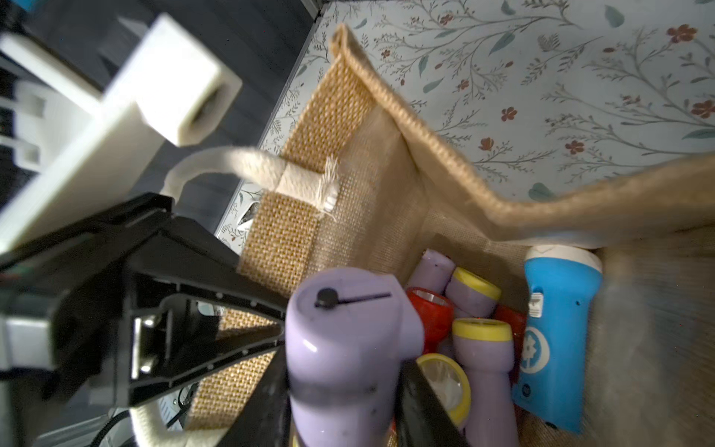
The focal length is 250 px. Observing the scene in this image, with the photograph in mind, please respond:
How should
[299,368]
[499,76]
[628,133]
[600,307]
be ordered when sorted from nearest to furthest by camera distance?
1. [299,368]
2. [600,307]
3. [628,133]
4. [499,76]

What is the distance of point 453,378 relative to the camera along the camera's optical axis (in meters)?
0.191

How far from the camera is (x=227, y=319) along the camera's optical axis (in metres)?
0.117

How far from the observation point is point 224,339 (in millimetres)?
118

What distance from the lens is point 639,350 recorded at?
14.5cm

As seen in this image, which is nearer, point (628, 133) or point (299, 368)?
point (299, 368)

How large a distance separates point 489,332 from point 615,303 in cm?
8.1

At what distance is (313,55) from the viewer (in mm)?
496

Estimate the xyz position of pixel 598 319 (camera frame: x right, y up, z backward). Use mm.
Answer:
(179, -66, -178)

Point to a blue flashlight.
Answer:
(553,339)

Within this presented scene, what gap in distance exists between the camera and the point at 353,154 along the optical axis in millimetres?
123

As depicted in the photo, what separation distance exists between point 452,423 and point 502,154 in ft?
0.991

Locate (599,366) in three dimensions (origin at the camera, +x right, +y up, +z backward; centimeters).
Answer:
(16.6, -9.0, -16.4)

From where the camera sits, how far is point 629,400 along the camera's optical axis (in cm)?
14.0

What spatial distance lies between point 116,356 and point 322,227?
0.088 m

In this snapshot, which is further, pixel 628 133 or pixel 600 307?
pixel 628 133

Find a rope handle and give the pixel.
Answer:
[231,158]

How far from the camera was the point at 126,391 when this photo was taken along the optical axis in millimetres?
90

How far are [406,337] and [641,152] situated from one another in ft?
1.041

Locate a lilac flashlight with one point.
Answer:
[341,348]
